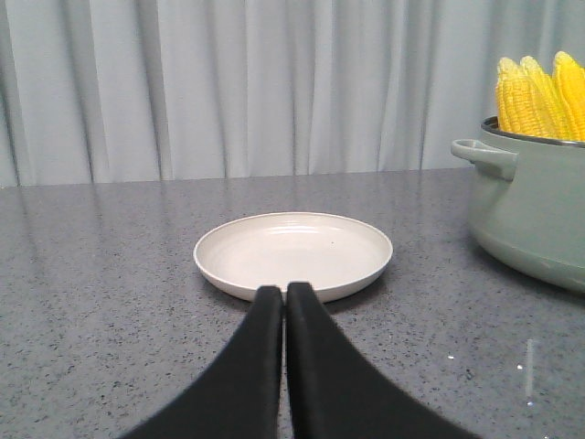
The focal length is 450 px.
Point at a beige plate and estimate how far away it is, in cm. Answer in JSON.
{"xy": [338, 253], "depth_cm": 48.5}
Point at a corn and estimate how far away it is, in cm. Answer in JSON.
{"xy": [523, 110], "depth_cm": 43.8}
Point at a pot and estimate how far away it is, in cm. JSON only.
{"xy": [526, 205], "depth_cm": 39.1}
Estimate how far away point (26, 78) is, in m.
0.776
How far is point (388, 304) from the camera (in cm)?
39.8
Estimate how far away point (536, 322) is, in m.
0.363
